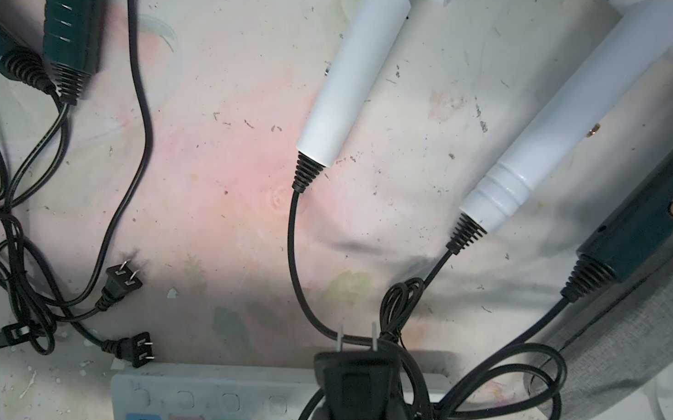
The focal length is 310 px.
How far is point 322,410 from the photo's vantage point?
8.2 centimetres

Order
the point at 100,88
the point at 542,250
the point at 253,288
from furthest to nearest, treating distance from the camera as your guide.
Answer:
the point at 100,88 → the point at 253,288 → the point at 542,250

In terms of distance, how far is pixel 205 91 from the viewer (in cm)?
29.0

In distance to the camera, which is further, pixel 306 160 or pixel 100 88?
pixel 100 88

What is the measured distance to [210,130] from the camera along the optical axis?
0.950ft

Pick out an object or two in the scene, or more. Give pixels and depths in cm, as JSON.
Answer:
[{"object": "black plug", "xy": [355, 375], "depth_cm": 8.4}, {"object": "grey fuzzy roll", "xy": [639, 333], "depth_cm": 19.9}]

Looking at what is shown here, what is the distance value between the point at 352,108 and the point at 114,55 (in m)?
0.23

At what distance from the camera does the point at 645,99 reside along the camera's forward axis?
0.23 metres

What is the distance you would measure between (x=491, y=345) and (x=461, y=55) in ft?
0.74

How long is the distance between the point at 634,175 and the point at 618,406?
178mm

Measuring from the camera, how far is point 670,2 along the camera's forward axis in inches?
7.83

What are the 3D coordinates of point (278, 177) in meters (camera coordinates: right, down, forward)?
(-0.050, -0.025, 0.279)

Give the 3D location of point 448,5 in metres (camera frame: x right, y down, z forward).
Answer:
(0.089, -0.149, 0.255)

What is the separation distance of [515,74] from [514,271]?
14.7cm

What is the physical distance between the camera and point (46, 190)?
1.045 feet

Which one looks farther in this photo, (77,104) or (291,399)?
(77,104)

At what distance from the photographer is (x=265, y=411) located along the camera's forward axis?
0.25 meters

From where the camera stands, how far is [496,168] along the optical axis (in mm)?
232
